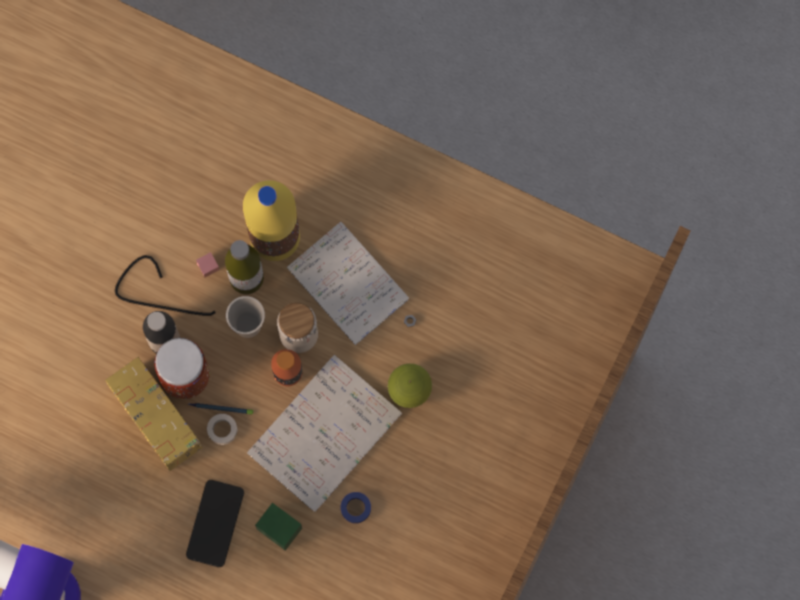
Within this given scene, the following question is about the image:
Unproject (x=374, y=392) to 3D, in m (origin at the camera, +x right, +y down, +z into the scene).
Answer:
(-0.044, 0.160, 4.988)

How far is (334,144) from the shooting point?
5089mm

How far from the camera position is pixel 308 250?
5039mm

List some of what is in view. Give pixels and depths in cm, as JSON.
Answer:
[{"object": "book", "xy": [324, 433], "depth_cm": 497.4}]

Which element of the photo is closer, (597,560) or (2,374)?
(2,374)

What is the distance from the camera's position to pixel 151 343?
492.1cm

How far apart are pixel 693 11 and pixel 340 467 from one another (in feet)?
5.298

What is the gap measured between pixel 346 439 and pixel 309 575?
0.241 meters

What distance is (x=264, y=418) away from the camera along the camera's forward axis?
4991 millimetres

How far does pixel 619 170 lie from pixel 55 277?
146.5 cm

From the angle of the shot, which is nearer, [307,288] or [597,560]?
[307,288]

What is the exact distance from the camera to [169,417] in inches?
193.66

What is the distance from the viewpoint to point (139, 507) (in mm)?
4960

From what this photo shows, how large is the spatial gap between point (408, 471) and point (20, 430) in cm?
67.3

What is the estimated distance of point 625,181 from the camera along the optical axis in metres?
6.022

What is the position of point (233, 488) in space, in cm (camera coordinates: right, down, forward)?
(-28.6, 32.3, 495.8)

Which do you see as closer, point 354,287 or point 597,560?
point 354,287

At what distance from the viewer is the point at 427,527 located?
4.954 m
